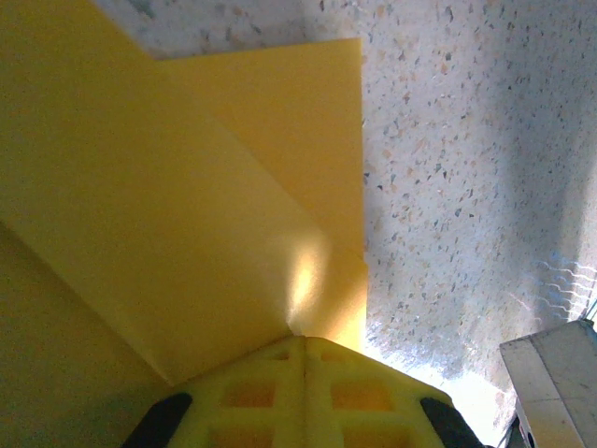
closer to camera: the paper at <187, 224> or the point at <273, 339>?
the paper at <187, 224>
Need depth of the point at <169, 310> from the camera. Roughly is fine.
around 0.06 m
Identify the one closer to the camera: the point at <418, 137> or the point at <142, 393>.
the point at <142, 393>
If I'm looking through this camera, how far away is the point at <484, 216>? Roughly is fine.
around 0.15 m
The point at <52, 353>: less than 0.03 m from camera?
nope
